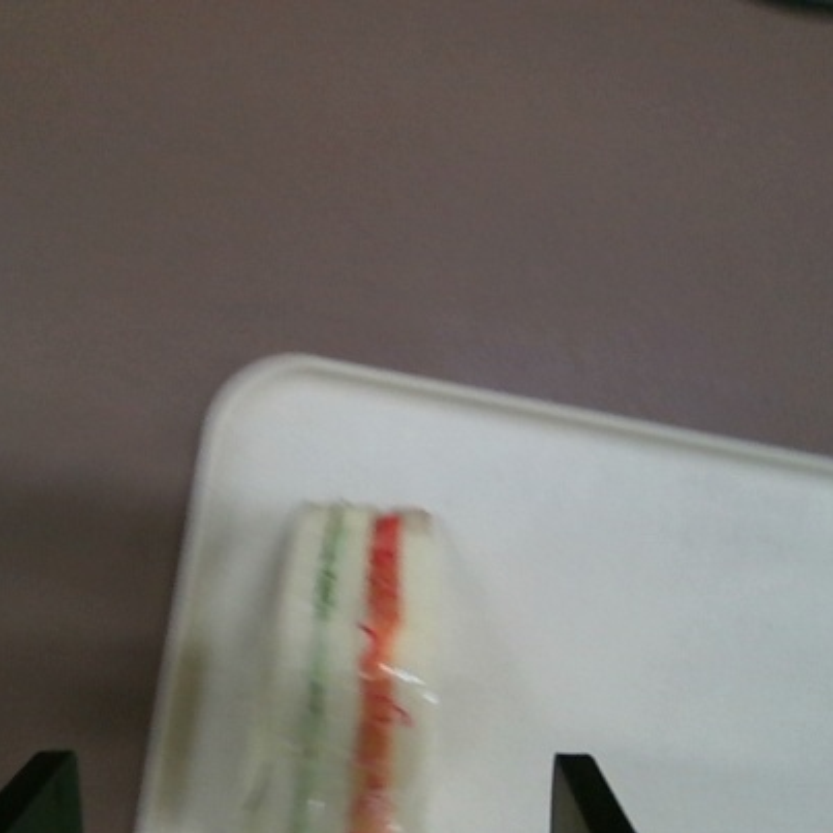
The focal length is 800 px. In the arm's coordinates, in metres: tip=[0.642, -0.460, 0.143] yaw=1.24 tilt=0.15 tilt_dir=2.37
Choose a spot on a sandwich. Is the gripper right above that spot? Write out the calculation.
Sandwich: at (346, 724)
Going straight down, the gripper lands at: (323, 667)
Error right in the picture ≈ 0.007 m
Error up in the picture ≈ -0.017 m
Picture right, in the arm's axes = (cos(yaw), sin(yaw)) = (cos(1.24), sin(1.24)) = (0.325, 0.946)
Picture up, in the arm's axes = (-sin(yaw), cos(yaw)) = (-0.946, 0.325)
Move = error right * picture right + error up * picture up = 0.007 * (0.325, 0.946) + (-0.017) * (-0.946, 0.325) = (0.018, 0.001) m
Target = tip + move = (0.642, -0.460) + (0.018, 0.001) = (0.660, -0.459) m
Distance to move = sqrt(0.018^2 + 0.001^2) = 0.018 m
Lined up (within 0.02 m)? 0.018 < 0.02, so yes
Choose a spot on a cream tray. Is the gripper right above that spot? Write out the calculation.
Cream tray: at (749, 662)
Going straight down, the gripper lands at: (323, 667)
Error right in the picture ≈ 0.169 m
Error up in the picture ≈ -0.016 m
Picture right, in the arm's axes = (cos(yaw), sin(yaw)) = (cos(1.24), sin(1.24)) = (0.325, 0.946)
Picture up, in the arm's axes = (-sin(yaw), cos(yaw)) = (-0.946, 0.325)
Move = error right * picture right + error up * picture up = 0.169 * (0.325, 0.946) + (-0.016) * (-0.946, 0.325) = (0.070, 0.155) m
Target = tip + move = (0.642, -0.460) + (0.070, 0.155) = (0.712, -0.305) m
Distance to move = sqrt(0.070^2 + 0.155^2) = 0.170 m
Lined up (within 0.02 m)? 0.170 >= 0.02, so no
